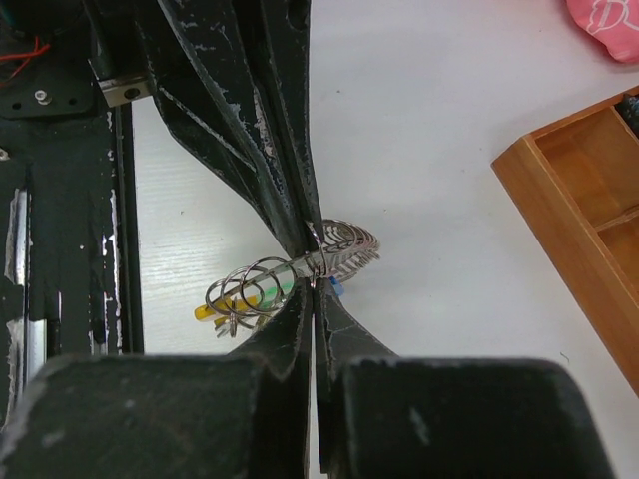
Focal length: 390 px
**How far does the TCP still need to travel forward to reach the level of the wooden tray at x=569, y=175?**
7.0 in.

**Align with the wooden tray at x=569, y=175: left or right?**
Right.

